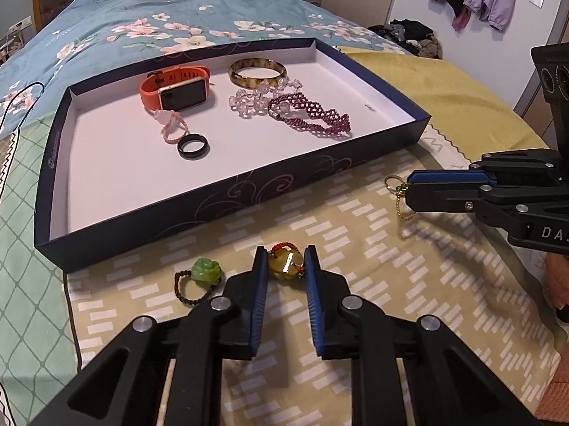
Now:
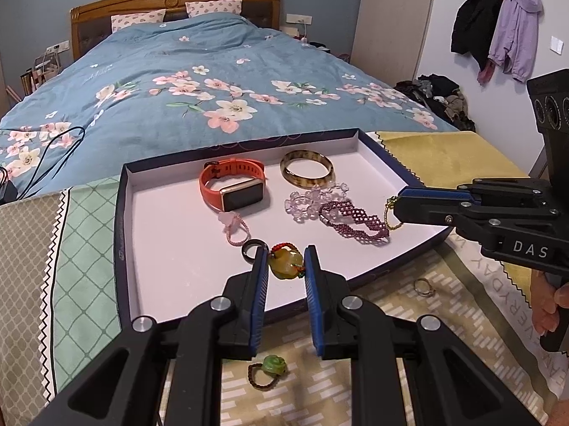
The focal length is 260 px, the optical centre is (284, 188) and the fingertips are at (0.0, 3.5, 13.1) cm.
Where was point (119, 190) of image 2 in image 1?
[59, 110]
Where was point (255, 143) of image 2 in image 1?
[201, 50]
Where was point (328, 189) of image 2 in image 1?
[279, 87]
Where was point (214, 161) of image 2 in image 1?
[157, 71]
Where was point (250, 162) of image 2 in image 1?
[194, 68]
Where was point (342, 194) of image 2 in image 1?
[294, 91]
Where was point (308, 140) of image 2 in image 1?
[260, 48]
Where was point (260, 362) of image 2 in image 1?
[189, 269]
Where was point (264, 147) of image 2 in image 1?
[212, 55]
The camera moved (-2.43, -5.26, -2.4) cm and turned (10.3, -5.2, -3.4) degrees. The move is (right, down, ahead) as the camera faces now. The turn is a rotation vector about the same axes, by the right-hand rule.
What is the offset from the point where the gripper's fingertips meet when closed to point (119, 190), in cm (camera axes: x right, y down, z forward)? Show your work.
Same point in image 1: (59, 110)
Lens distortion: too large to triangulate
Depth by eye ≈ 20.3 cm
Right of the camera ≈ -15.1 cm
Down from the camera ≈ 0.2 cm
From the fingertips = (right, down, depth) − fingertips = (-15.1, 0.2, 20.3) − (0.0, 3.5, 13.1) = (-15.1, -3.3, 7.2) cm
If I closed now, would that point be between the fingertips? no
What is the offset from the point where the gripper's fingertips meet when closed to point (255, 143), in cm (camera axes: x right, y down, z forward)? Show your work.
Same point in image 1: (201, 50)
Lens distortion: too large to triangulate
Depth by eye ≈ 28.8 cm
Right of the camera = (x − centre x) × depth / focal length = (255 − 284) × 28.8 / 260 = -3.2 cm
Down from the camera = (y − centre y) × depth / focal length = (143 − 188) × 28.8 / 260 = -5.0 cm
From the fingertips = (right, down, depth) − fingertips = (-3.2, -5.0, 28.8) − (0.0, 3.5, 13.1) = (-3.2, -8.5, 15.7) cm
If I closed now, would that point be between the fingertips? no
